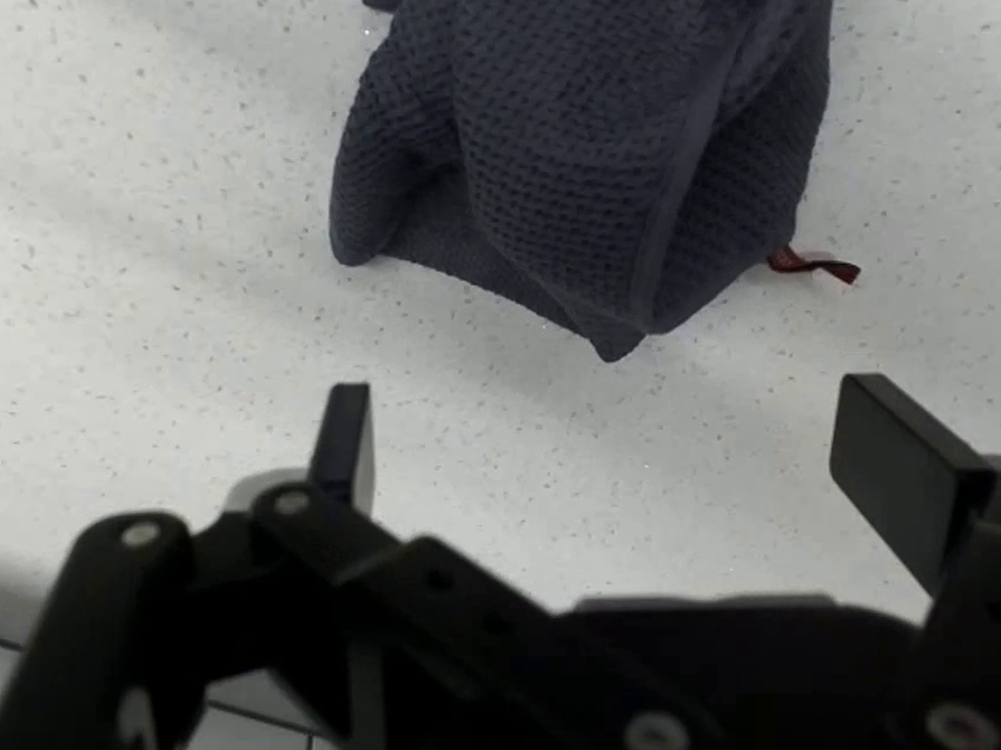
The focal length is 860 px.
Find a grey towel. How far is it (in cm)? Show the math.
Location: (610, 115)
Edges: (364, 71), (814, 145)
Size in the image = sqrt((814 - 364)^2 + (145 - 71)^2) = 456 px
True size ≈ 13.2 cm
Distance from the camera = focal length * true size / size in the image = 860 * 13.2 / 456 = 24.9 cm
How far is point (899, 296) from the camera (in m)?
0.336
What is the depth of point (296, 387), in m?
0.368
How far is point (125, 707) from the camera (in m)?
0.081
